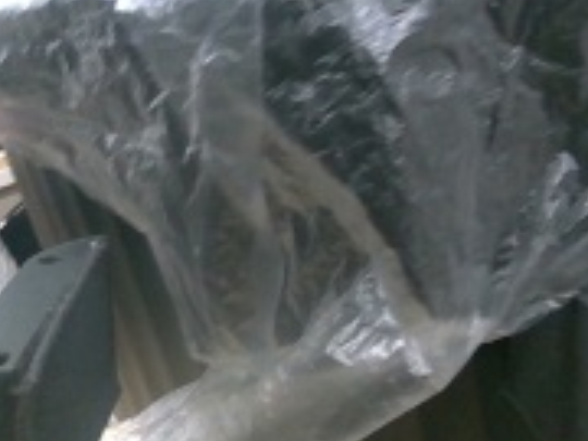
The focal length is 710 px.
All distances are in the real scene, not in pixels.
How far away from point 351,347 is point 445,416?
32 millimetres

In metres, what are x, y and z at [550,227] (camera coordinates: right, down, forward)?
(0.030, 0.001, 0.085)

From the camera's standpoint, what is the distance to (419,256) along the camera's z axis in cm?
8.5

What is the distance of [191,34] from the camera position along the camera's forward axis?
8.2cm

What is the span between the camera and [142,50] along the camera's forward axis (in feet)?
0.28

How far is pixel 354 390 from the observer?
0.09 metres

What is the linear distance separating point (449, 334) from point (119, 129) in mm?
48

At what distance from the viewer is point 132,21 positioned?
3.28 inches

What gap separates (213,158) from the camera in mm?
85

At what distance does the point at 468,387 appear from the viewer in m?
0.11

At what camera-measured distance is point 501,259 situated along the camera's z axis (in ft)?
0.28

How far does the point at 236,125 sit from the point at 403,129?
0.02 meters

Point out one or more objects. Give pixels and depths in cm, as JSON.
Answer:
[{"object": "liner", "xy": [334, 178], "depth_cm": 8.3}]

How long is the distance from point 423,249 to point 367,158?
0.042ft

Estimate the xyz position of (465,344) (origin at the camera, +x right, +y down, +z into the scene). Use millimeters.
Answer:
(20, 15, 87)
